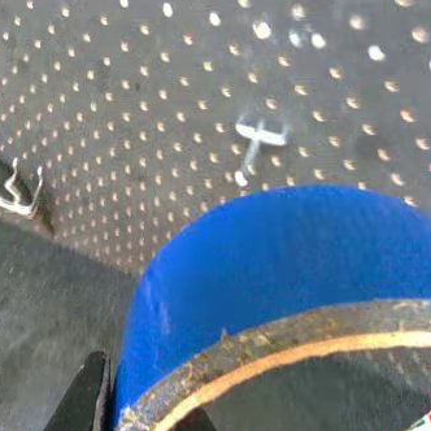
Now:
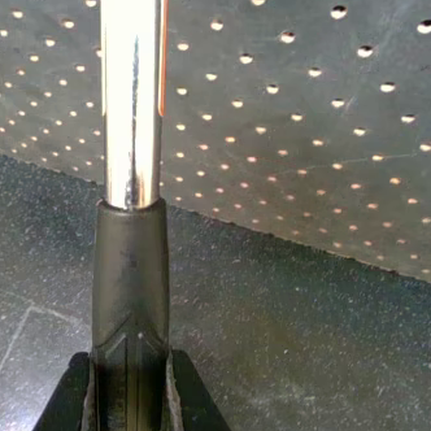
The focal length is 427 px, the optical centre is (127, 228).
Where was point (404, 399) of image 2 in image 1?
out of view
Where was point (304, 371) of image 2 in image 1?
out of view
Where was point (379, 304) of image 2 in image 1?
out of view
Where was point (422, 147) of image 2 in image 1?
out of view
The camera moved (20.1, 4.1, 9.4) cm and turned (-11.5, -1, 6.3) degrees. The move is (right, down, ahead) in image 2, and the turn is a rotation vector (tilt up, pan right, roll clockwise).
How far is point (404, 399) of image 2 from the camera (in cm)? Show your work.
Match in image 1: out of view, so can't triangulate
Depth by eye ≈ 24.0 cm
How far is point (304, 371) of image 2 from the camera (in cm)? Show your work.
Match in image 1: out of view, so can't triangulate
Depth by eye ≈ 25.3 cm
